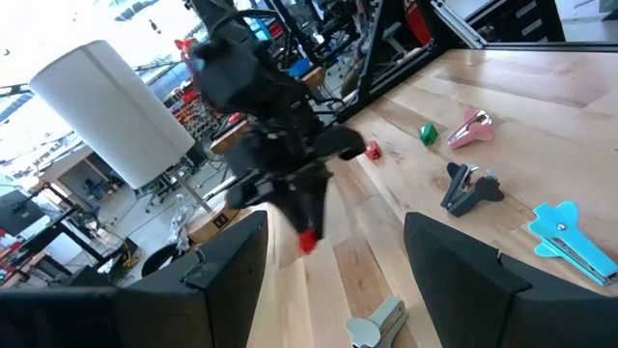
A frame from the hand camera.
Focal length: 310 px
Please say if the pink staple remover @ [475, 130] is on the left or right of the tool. Right.
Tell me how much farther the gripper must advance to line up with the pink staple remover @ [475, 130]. 28 cm.
